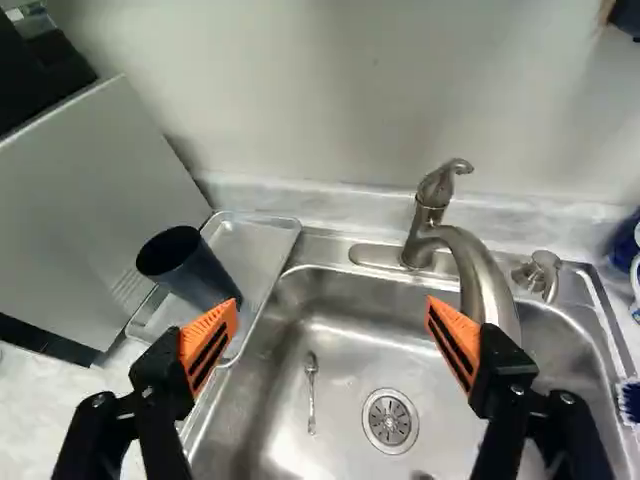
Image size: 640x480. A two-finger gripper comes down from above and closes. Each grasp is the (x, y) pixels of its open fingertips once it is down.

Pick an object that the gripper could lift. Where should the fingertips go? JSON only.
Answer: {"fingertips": [[517, 265], [568, 276]]}

